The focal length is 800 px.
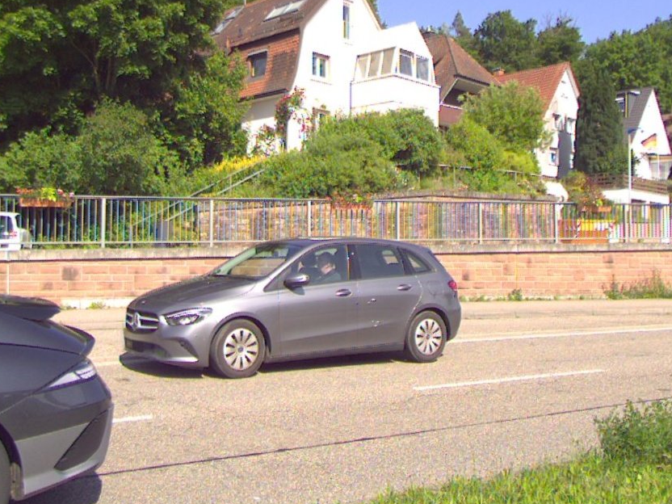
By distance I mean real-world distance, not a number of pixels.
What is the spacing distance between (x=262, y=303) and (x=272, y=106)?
797 inches

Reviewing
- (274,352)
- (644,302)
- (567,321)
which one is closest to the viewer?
(274,352)

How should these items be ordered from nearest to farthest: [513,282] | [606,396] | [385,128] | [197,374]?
[606,396] < [197,374] < [513,282] < [385,128]

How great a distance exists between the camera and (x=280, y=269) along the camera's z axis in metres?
9.07

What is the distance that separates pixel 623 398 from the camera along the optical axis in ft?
26.2

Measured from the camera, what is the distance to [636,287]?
2184 cm

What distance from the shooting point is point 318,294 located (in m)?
9.32

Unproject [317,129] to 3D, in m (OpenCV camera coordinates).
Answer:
(-0.66, -3.87, 26.17)

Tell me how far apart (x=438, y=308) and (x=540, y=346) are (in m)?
1.92

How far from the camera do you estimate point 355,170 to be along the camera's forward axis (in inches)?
1008

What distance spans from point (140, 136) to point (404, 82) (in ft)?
53.0

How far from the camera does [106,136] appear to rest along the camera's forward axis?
896 inches

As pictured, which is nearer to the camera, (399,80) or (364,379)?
(364,379)

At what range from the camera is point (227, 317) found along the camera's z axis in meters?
8.64

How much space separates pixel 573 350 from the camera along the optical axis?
11.2 m

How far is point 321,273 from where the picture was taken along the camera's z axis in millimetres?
10138

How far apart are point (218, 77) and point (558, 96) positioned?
136 feet

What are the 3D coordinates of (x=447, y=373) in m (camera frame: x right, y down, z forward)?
(1.21, 1.30, 9.08)

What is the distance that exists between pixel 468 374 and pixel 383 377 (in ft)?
3.23

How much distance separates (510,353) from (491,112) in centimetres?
2599

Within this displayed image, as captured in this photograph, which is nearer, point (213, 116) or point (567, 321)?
point (567, 321)

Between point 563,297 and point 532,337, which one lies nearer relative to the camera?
point 532,337

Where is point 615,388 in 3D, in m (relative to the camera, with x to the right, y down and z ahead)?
(2.82, 1.34, 8.48)
